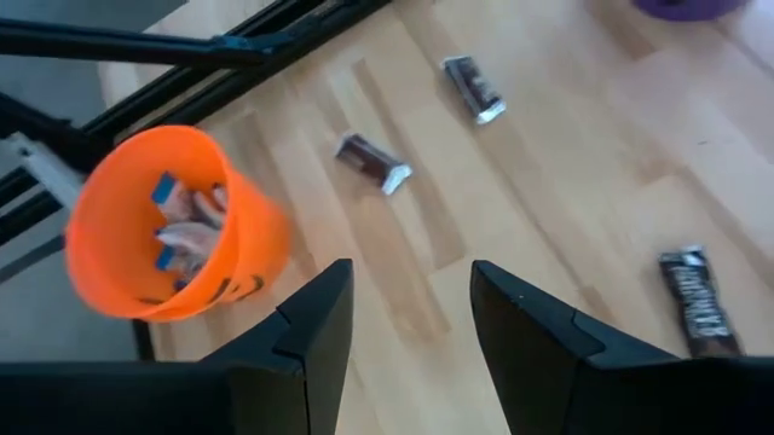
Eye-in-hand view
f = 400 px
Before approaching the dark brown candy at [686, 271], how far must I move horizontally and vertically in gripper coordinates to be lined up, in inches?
7.7 inches right, 2.9 inches down
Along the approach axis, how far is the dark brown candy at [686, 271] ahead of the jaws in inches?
5.6 inches
